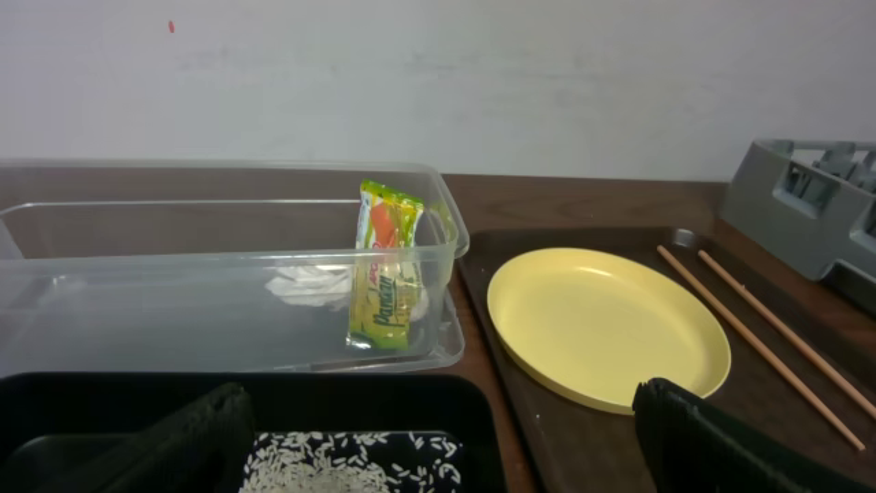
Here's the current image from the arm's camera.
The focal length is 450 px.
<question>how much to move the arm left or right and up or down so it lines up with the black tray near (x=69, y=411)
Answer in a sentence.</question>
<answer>The lateral and vertical move bringing the gripper in line with the black tray near (x=69, y=411) is 0.203 m left and 0.114 m down.</answer>
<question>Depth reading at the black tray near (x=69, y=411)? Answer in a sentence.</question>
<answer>The black tray near (x=69, y=411) is at a depth of 0.240 m.</answer>
